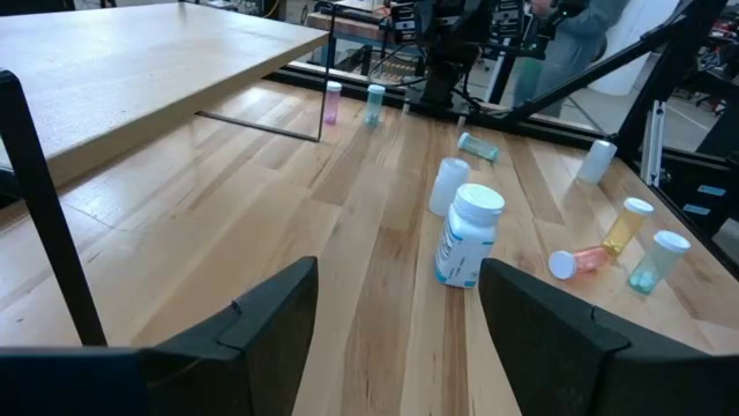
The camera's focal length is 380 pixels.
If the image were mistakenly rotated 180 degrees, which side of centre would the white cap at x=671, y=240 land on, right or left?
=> Left.
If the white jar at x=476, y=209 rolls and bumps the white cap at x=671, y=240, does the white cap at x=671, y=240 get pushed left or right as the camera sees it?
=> Right.
